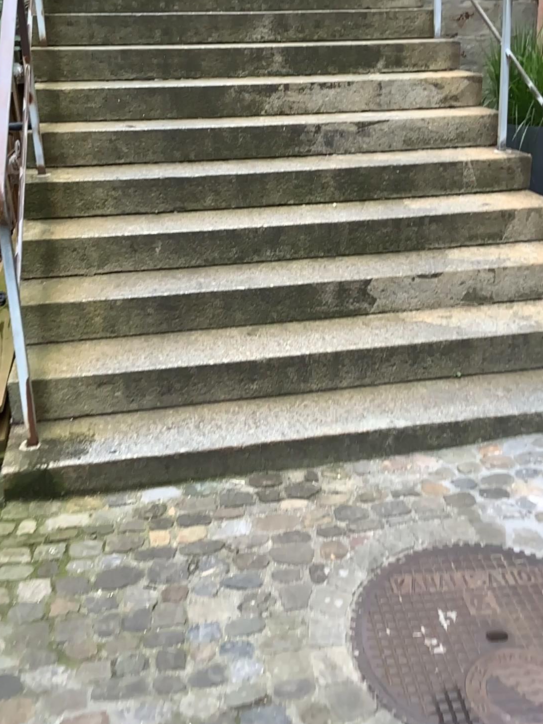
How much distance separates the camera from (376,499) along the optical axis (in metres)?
2.59

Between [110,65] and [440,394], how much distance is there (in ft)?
8.28

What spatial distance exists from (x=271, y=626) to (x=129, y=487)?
2.49ft

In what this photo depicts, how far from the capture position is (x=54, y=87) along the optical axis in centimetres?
395

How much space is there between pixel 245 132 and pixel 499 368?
1.72 meters

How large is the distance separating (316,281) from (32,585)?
165cm

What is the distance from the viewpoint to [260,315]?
3199mm

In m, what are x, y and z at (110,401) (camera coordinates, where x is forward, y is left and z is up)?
(2.85, 0.57, -0.14)

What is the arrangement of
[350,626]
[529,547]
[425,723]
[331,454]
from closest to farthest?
[425,723]
[350,626]
[529,547]
[331,454]

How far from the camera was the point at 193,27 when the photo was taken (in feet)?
14.7

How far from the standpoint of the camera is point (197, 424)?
9.22 ft

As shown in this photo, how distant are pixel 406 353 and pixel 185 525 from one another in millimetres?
1153

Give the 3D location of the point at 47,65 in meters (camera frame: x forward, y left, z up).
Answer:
(4.04, 1.16, 1.53)

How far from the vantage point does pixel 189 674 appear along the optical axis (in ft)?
6.41

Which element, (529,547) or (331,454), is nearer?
(529,547)

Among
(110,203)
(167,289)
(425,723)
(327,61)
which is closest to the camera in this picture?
(425,723)

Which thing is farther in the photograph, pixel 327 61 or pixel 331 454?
pixel 327 61

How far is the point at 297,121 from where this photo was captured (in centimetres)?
395

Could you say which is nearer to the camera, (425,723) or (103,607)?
(425,723)

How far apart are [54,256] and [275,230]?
948mm

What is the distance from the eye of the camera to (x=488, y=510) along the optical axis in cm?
252

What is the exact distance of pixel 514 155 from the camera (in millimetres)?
3933

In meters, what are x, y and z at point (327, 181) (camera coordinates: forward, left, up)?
(3.70, -0.27, 0.85)
